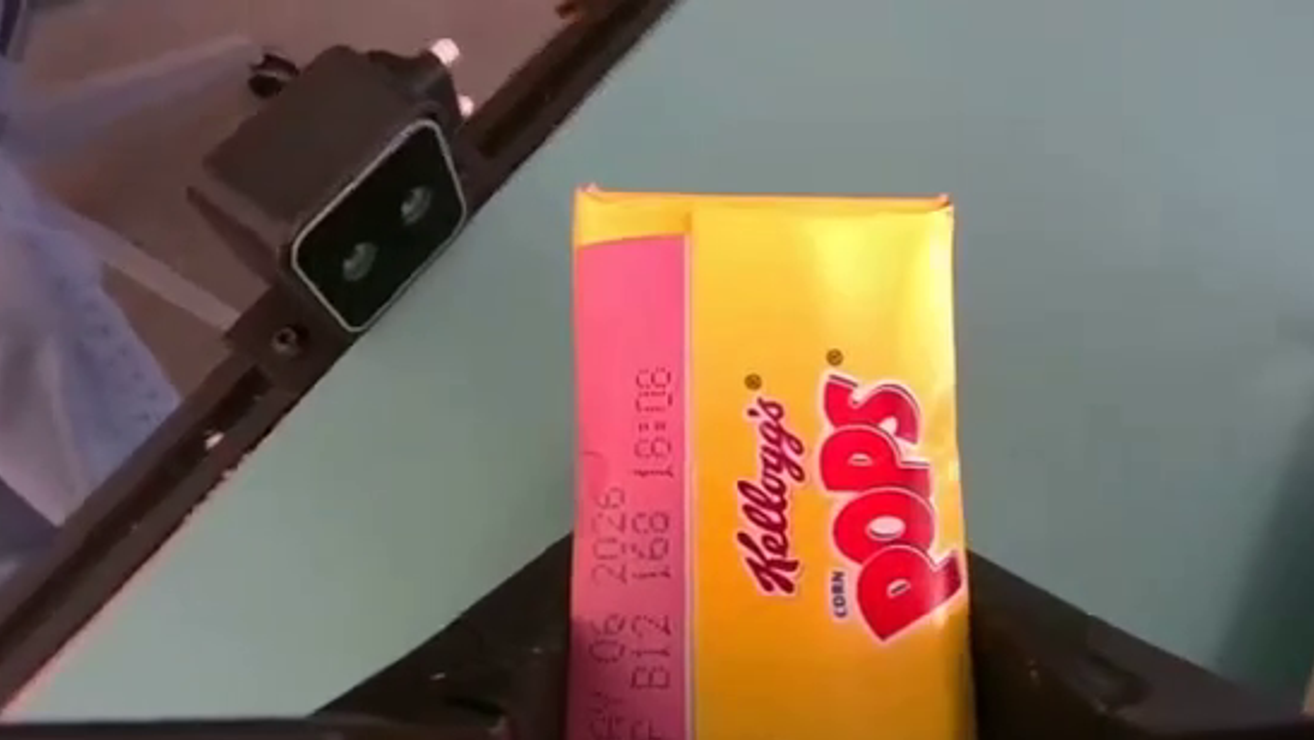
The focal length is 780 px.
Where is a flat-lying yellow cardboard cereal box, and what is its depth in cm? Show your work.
Location: (772, 736)
Opposite edges: (577, 527), (962, 527)
Apparent span = 962 - 577 = 385 px
True span ≈ 3.9 cm
Distance from the camera = focal length · true span / apparent span = 780 · 3.9 / 385 = 7.9 cm
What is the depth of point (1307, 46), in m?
0.249
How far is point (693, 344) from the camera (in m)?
0.083
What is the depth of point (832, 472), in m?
0.080
